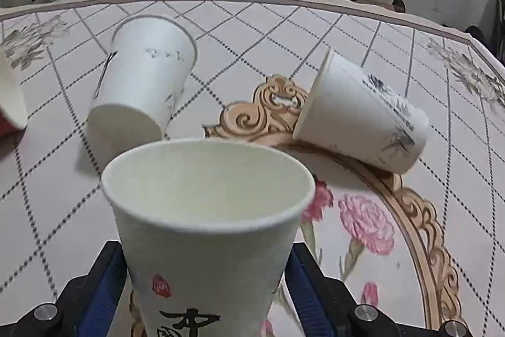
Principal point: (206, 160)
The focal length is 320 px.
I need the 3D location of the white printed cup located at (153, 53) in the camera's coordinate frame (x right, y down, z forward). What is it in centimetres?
(-3.6, -7.8, 21.6)
